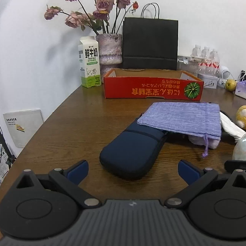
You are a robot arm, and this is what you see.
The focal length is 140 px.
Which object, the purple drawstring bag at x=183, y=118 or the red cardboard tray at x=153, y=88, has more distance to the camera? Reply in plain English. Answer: The red cardboard tray, I'd say.
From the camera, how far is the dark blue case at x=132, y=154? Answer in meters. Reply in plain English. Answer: 0.177 m, roughly.
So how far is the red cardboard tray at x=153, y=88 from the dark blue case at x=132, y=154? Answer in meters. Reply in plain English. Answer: The distance is about 0.290 m.
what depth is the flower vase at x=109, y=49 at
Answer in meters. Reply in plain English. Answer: About 0.558 m.
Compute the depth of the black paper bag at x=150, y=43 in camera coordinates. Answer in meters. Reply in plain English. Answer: Maybe 0.558 m.
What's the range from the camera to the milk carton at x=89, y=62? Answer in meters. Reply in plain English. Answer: The depth is 0.550 m.
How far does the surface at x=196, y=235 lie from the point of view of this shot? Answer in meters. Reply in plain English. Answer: Its depth is about 0.033 m.
